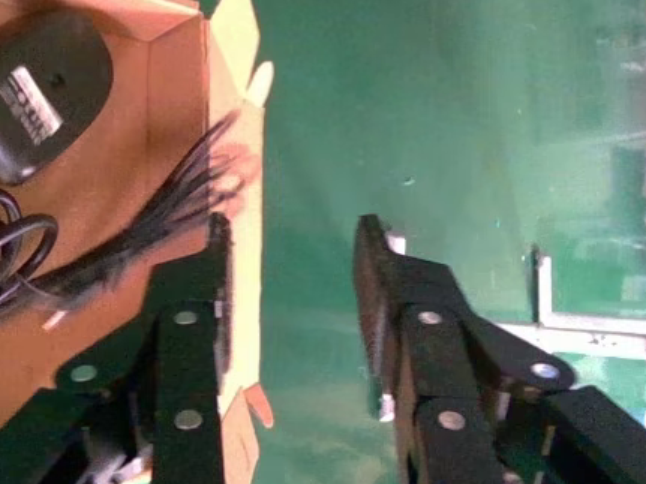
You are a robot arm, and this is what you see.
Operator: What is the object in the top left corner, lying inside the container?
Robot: It is a dark, rounded object with a white printed label, possibly a computer mouse.
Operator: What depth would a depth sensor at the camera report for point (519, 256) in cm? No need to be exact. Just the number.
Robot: 231
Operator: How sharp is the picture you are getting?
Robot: Somewhat soft and blurry.
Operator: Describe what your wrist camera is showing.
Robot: Your two dark gripper fingers are open over a green surface, with an open cardboard box on the left holding a dark rounded object with a label and some black cables.
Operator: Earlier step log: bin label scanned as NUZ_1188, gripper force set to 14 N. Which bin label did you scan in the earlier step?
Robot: The bin label you scanned was NUZ_1188.
